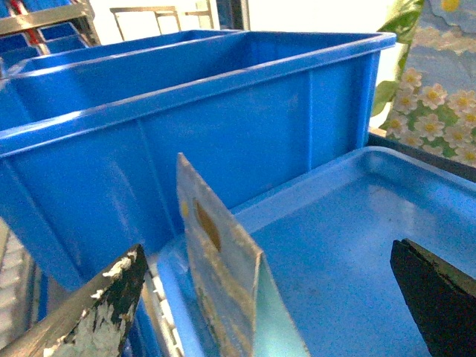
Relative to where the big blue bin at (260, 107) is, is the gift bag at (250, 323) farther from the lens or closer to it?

closer

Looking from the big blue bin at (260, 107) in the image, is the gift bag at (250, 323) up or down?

down

